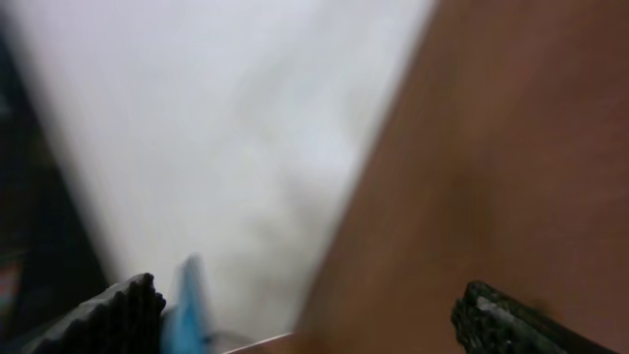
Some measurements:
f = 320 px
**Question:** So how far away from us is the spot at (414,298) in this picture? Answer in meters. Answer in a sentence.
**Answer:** The estimated depth of the spot at (414,298) from the camera is 0.430 m.

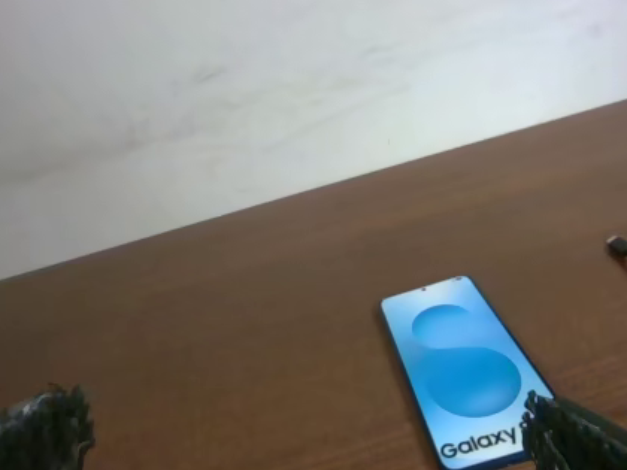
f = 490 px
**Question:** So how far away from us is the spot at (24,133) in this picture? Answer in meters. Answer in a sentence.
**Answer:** The estimated depth of the spot at (24,133) from the camera is 0.560 m.

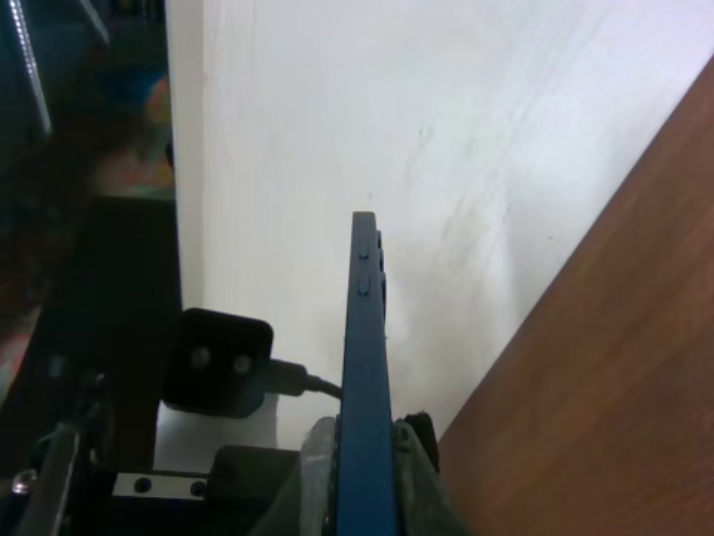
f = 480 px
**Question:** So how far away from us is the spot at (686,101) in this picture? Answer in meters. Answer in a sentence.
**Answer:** The estimated depth of the spot at (686,101) from the camera is 0.370 m.

